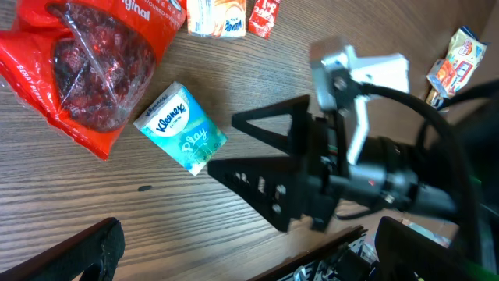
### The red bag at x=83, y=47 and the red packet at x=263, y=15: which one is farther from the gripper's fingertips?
the red packet

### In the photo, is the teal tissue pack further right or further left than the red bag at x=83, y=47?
right

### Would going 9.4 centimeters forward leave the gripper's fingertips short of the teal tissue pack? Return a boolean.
true

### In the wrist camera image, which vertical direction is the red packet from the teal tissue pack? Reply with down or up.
up

